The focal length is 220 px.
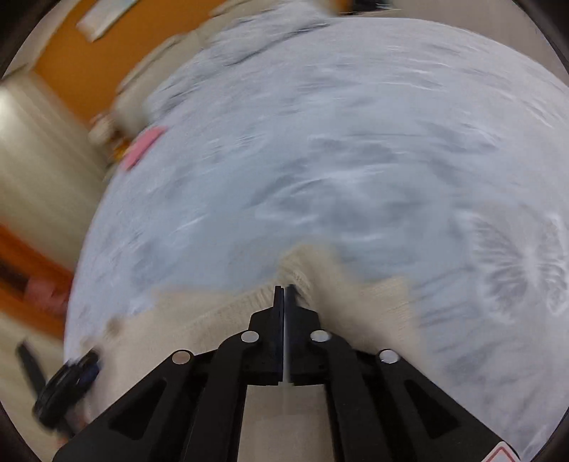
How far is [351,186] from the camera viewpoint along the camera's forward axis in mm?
175

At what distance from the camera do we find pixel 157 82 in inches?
41.24

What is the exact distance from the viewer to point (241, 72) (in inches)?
26.03

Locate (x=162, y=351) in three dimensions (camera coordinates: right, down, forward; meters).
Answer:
(-0.127, 0.115, 0.181)

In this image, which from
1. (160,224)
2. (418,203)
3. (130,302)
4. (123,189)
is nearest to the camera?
(418,203)

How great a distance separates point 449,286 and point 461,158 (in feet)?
0.377

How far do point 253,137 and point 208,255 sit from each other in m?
0.189

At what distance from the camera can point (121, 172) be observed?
823 millimetres

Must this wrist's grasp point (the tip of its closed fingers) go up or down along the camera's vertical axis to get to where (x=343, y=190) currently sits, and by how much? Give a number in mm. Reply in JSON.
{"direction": "up", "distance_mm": 77}

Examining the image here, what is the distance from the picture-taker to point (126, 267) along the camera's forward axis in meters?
0.308

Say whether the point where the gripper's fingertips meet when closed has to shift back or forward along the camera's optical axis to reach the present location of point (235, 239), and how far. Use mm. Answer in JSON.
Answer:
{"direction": "forward", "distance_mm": 77}

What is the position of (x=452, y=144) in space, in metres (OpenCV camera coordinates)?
(0.153, -0.088, 0.145)

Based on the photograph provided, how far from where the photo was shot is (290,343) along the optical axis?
80 millimetres

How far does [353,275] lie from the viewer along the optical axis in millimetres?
139

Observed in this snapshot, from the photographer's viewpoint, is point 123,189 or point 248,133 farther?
point 123,189

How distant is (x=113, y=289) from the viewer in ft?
0.998

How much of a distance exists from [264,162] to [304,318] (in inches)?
7.94

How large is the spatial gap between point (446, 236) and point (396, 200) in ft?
0.153

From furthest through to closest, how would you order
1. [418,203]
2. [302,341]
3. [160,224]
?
[160,224] > [418,203] > [302,341]

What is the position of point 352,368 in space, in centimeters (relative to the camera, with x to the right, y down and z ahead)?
(2.2, 4.1, 6.0)

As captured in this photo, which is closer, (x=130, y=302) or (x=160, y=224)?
(x=130, y=302)

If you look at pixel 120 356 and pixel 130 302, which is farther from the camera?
pixel 130 302

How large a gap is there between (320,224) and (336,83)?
0.890ft

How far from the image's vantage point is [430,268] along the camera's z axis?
0.116m

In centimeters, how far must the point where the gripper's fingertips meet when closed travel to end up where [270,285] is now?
3.8

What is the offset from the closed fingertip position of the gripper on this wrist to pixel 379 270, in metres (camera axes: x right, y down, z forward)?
(0.059, -0.017, 0.004)

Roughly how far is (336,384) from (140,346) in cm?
25.1
